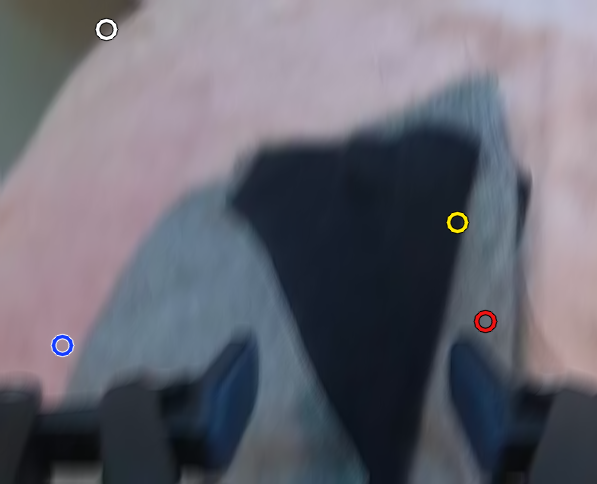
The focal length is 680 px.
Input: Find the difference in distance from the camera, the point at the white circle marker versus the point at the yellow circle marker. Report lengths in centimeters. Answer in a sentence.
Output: The point at the white circle marker is farther from the camera than the point at the yellow circle marker by 126.8 centimetres.
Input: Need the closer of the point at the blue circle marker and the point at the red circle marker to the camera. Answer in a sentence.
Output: In the depth comparison of the point at the blue circle marker and the point at the red circle marker, the closer one is the point at the red circle marker.
